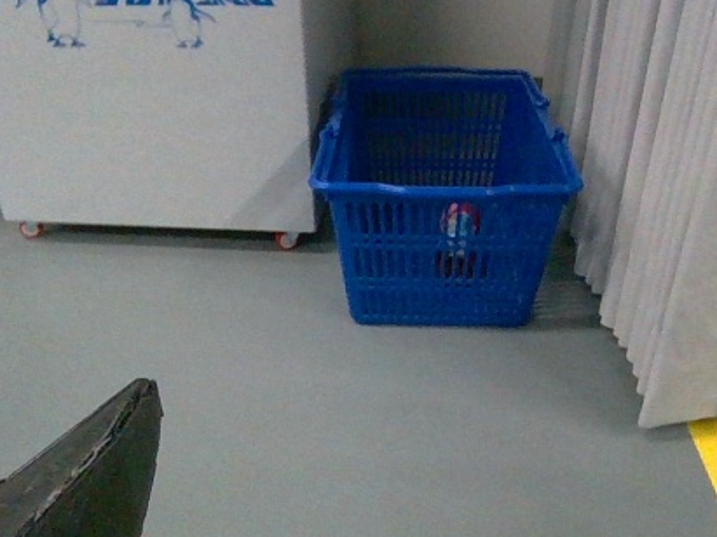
[request] How far apart, point to point, are pixel (613, 215) and pixel (332, 192)?
1: 18.7cm
2: 37.3cm
[reply] 2
[request] closest to cam between pixel (496, 129) and pixel (595, 105)?
1: pixel (496, 129)
2: pixel (595, 105)
[reply] 2
[request] how much further back is pixel (499, 292) compared to pixel (644, 108)
1: 26.9cm
2: 48.6cm
3: 14.9cm
[reply] 3
[request] Distance between pixel (595, 105) and pixel (644, 108) please
1: 27.1cm
2: 5.4cm
3: 9.2cm
4: 15.8cm
[reply] 4
[request] Say the depth of pixel (613, 215).
1: 913.3cm
2: 89.5cm
3: 194.1cm
4: 421.1cm
[reply] 2
[request] Between pixel (25, 39) and pixel (499, 292), how far is it?
1: 33.7cm
2: 70.5cm
[reply] 2
